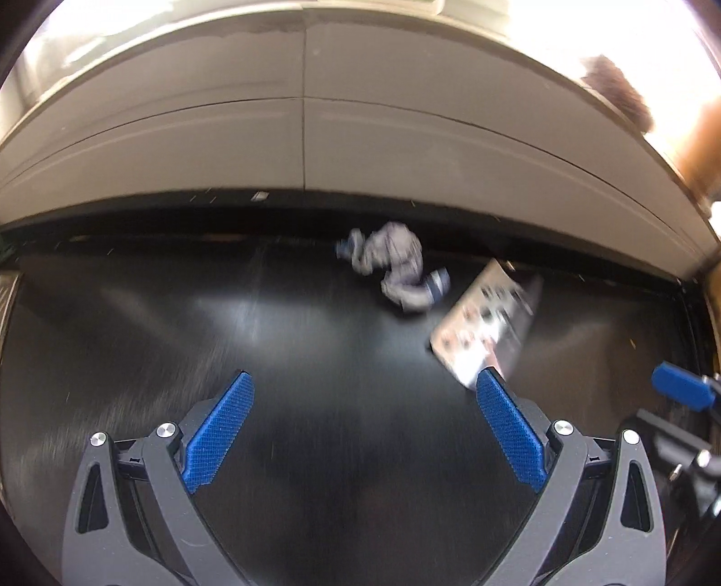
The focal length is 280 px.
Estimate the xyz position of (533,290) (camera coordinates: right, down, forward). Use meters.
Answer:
(0.173, -0.002, 0.239)

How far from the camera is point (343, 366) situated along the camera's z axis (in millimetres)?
187

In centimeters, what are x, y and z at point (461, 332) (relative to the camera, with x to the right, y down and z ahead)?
(7.9, 3.1, 20.7)

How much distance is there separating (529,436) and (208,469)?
0.102 meters

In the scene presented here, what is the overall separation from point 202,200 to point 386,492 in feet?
0.834

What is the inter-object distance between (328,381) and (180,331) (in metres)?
0.121

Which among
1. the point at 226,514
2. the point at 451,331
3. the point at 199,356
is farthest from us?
the point at 451,331

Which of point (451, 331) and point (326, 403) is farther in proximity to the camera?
point (451, 331)

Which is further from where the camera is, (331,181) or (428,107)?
(331,181)

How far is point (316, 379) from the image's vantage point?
0.180 metres

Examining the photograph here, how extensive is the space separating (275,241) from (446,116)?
0.535 ft

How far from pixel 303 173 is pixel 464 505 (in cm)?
26.6

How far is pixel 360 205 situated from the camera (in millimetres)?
200

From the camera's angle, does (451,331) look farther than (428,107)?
Yes

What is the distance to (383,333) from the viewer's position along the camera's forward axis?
7.94 inches

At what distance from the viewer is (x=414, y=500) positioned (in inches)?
5.79

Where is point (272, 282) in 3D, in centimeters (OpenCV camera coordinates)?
(-6.8, -0.8, 20.9)

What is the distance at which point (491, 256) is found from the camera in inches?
9.27

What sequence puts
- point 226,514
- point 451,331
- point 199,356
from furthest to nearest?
point 451,331, point 199,356, point 226,514

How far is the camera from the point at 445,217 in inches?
8.16

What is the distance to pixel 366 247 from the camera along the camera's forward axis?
206 mm

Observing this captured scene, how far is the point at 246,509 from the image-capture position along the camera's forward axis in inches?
5.13

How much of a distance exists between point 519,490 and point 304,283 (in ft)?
0.798
